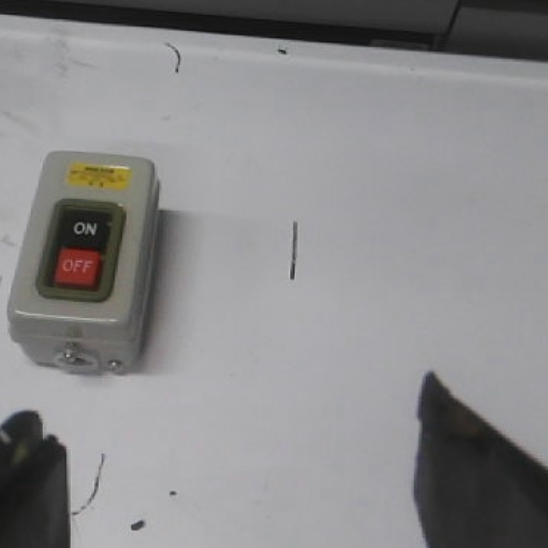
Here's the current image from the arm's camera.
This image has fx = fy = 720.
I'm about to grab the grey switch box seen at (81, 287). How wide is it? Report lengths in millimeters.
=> Just about 60 millimeters.
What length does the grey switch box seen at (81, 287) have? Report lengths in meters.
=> It measures roughly 0.11 meters.
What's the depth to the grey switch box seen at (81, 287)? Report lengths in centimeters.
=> I'd say 32 centimeters.
